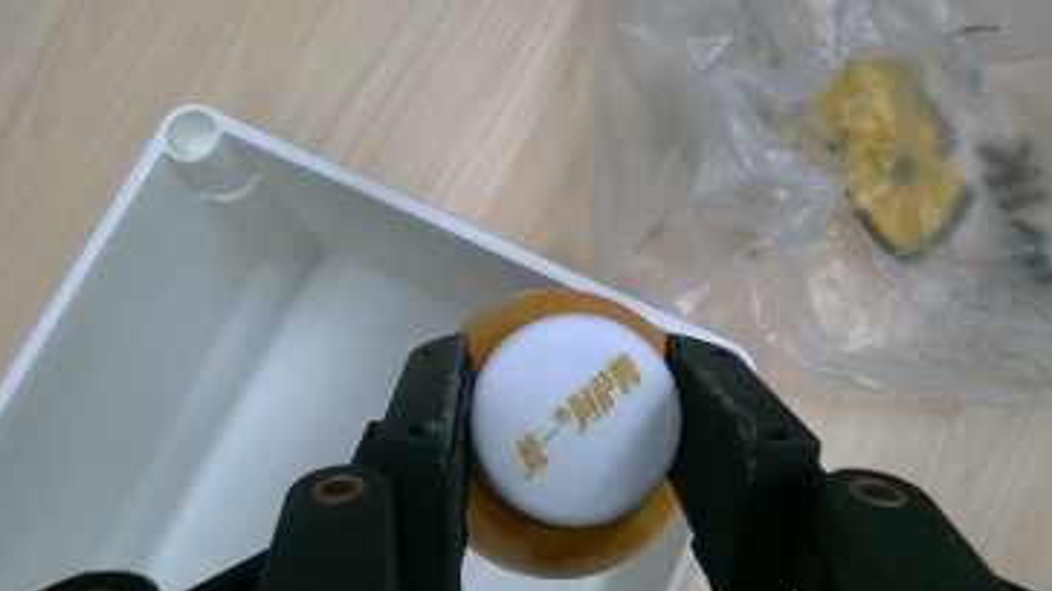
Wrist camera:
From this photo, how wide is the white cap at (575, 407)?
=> about 1.2 inches
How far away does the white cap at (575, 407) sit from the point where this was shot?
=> about 3.6 inches
